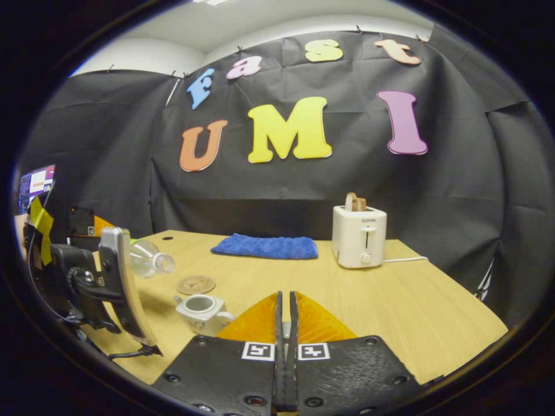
<question>Which is at a greater distance from the camera, the toaster at x=359, y=237 or the towel at x=265, y=247?</question>
<answer>The towel.</answer>
<question>What's the depth to the point at x=319, y=281?</question>
<answer>38.8 centimeters.</answer>
<question>Work out how far the point at x=357, y=323 is from the camera's viewpoint.</question>
<answer>21.4 centimeters.</answer>
